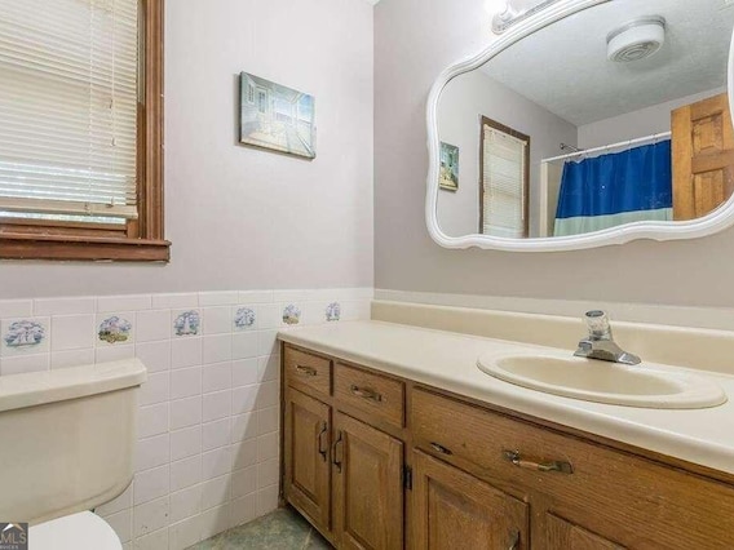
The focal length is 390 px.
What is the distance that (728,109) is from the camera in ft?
3.28

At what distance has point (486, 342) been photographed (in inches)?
53.9

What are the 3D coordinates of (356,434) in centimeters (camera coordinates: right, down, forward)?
(-4, 50, 123)

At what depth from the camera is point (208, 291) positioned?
1.45m

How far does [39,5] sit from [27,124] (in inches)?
14.4

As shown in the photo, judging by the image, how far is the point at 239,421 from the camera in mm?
1530

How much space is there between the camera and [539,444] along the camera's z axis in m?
0.77

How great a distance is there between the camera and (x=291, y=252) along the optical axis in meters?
1.68

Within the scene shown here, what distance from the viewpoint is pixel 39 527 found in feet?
2.80

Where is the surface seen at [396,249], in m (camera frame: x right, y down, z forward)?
(0.14, -0.12, 1.87)

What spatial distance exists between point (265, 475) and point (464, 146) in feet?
5.17

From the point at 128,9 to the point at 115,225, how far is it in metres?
0.73

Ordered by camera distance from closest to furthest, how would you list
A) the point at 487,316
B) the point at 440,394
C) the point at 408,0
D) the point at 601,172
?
the point at 440,394
the point at 601,172
the point at 487,316
the point at 408,0

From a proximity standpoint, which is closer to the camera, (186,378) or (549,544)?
(549,544)

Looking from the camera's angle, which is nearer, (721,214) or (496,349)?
(721,214)

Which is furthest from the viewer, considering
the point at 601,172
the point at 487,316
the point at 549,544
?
the point at 487,316

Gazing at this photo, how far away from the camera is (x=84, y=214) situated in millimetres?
1240

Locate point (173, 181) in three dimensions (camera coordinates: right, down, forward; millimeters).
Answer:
(-685, -332, 1370)

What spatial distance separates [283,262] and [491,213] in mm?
861

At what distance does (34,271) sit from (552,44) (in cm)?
180

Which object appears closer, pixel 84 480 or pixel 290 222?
pixel 84 480

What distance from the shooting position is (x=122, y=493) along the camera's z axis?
1.16m

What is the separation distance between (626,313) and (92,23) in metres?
1.89
